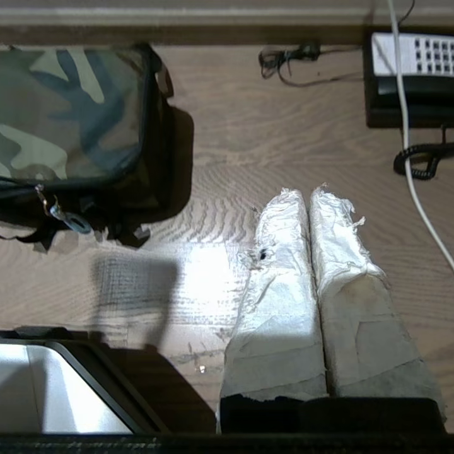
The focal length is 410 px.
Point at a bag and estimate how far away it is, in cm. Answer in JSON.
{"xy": [34, 134], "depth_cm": 51.9}
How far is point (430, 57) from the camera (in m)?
0.673
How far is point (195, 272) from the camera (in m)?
0.657
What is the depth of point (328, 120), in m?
0.708
